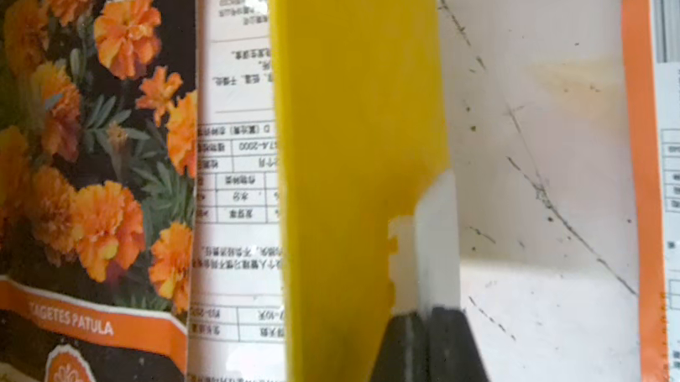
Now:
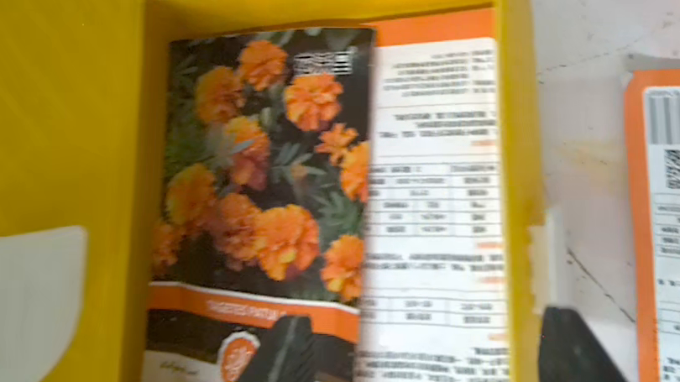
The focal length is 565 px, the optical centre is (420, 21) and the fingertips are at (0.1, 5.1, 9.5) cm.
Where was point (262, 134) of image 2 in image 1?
[71, 86]
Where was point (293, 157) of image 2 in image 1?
[109, 115]
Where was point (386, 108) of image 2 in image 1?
[222, 43]
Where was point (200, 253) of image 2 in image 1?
[20, 242]
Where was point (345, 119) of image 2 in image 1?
[167, 61]
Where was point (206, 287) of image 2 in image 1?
[29, 285]
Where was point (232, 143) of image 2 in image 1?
[40, 99]
